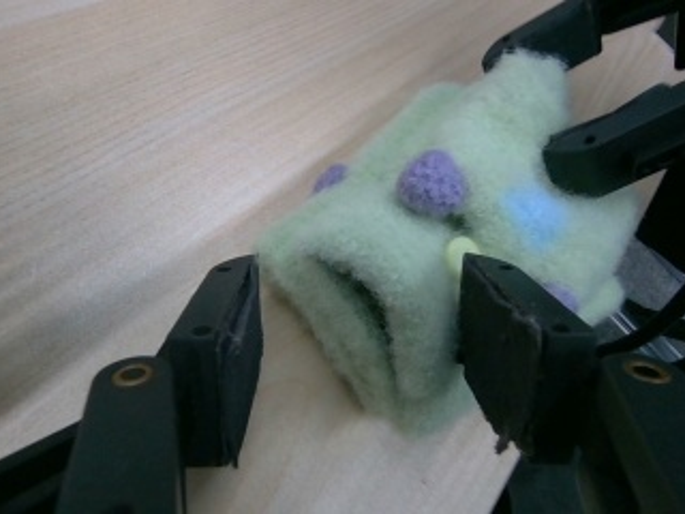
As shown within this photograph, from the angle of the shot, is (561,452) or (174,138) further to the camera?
(174,138)

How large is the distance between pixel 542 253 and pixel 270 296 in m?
0.07

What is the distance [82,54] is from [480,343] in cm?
13.4

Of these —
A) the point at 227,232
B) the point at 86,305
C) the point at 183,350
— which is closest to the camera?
the point at 183,350

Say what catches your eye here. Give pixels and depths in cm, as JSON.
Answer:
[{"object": "cuff", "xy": [375, 290], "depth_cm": 10.9}]

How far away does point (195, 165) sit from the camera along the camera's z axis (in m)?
0.13

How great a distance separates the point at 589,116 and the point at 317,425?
8.19 inches

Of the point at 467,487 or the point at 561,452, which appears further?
the point at 467,487

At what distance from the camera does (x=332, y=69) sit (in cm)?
17.4

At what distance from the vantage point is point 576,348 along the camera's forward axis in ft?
0.22

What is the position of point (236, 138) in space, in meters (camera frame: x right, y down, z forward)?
(-0.033, -0.037, 0.143)

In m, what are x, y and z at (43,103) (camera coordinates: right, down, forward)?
(-0.080, -0.041, 0.121)

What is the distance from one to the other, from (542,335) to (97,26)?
148mm

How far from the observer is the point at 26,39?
0.13 metres

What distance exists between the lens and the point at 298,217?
0.13 metres

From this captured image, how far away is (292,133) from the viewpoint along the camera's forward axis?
0.15 metres

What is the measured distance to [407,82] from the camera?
18.9 cm

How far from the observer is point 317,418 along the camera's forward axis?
0.12 meters
